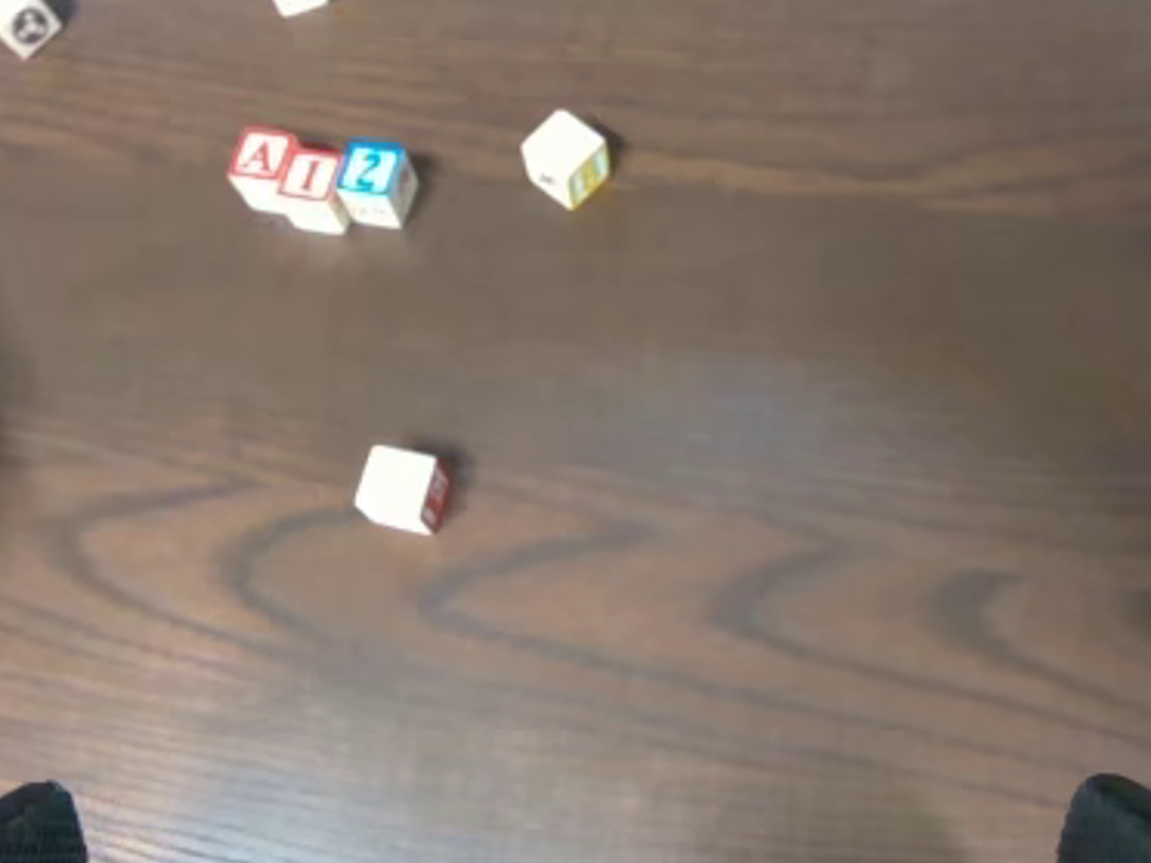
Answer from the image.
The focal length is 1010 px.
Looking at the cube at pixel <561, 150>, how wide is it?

Roughly 3.9 centimeters.

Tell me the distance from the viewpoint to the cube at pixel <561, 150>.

Roughly 49.4 centimeters.

